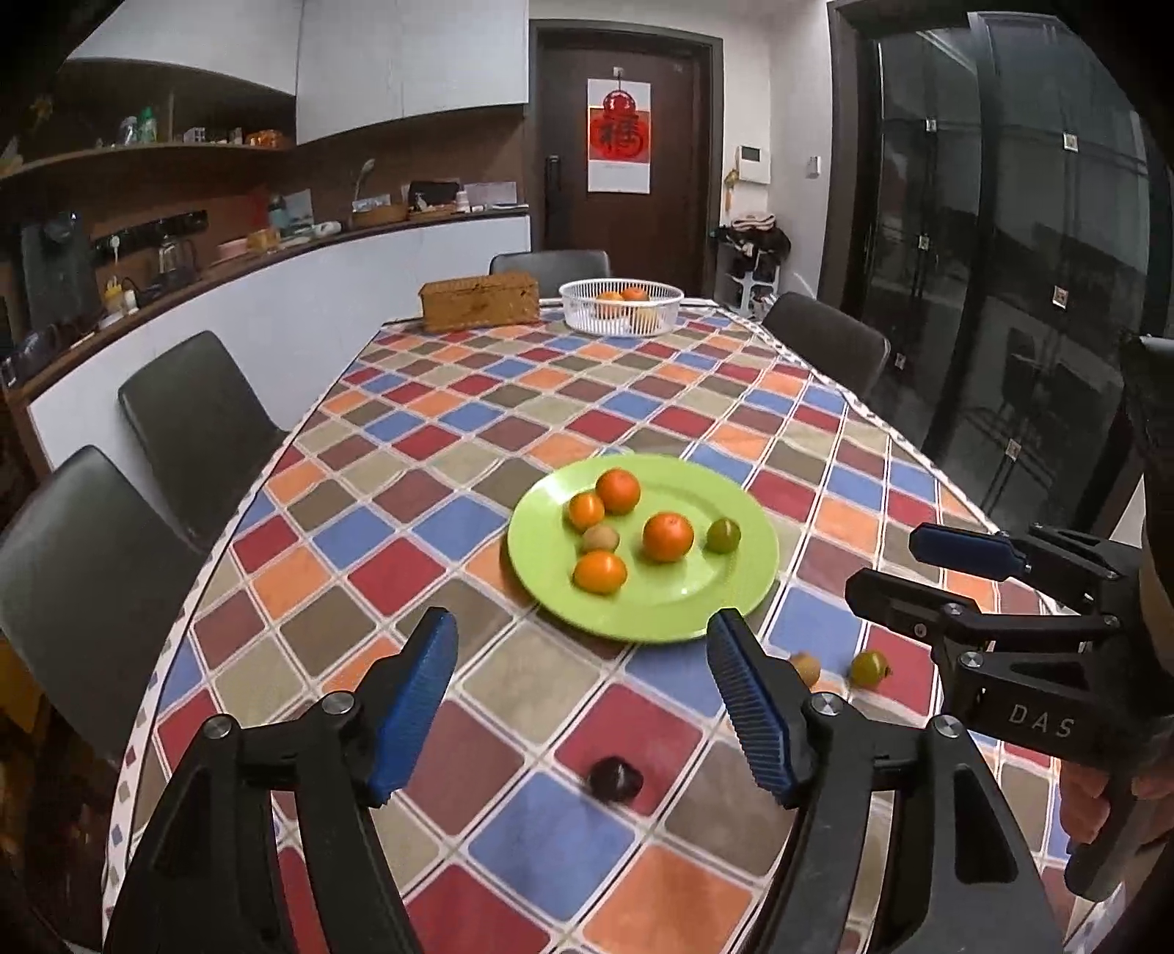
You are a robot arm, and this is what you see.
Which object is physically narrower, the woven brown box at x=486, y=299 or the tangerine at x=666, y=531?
The tangerine
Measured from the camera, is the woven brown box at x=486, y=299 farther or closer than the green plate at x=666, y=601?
Farther
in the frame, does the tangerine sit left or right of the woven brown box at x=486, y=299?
Right
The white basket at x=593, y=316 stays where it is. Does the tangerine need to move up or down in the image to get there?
Up
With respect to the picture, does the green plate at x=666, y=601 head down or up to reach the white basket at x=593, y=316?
Up
